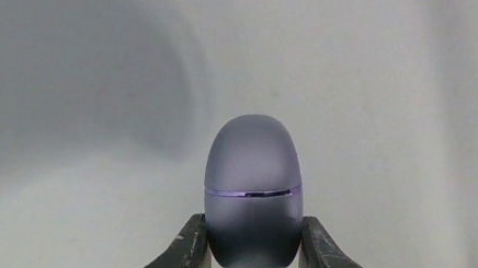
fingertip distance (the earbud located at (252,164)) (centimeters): 3.4
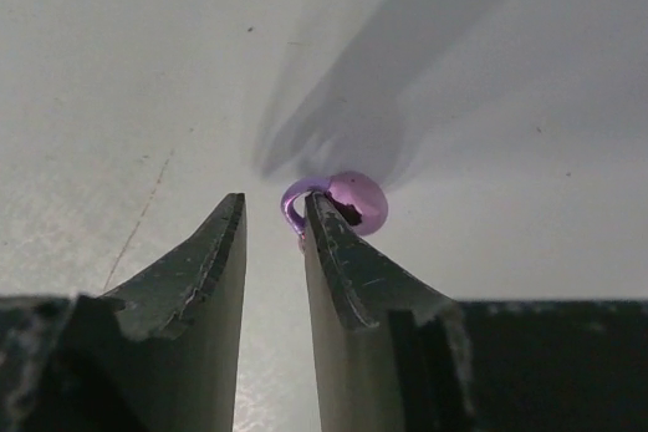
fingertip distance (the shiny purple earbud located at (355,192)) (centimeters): 2.3
